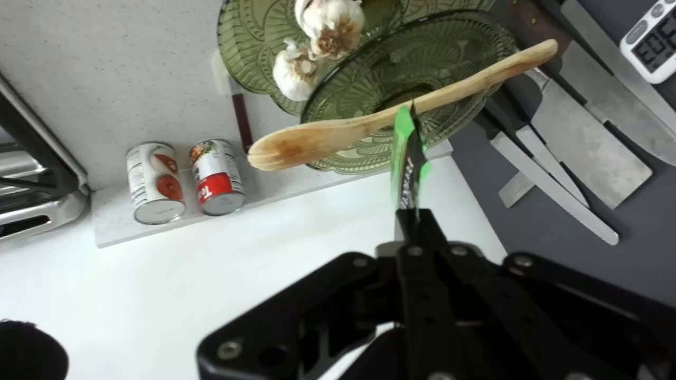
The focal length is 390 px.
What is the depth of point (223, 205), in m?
0.637
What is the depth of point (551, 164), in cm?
56.7
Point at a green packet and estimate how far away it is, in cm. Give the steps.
Pixel: (409, 165)
Endpoints: (410, 110), (410, 208)
Apparent size = 208 - 110 = 98 px
Physical size: about 4.0 cm
Depth = focal length * physical size / apparent size = 390 * 4.0 / 98 = 15.9 cm
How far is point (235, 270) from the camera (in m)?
0.656
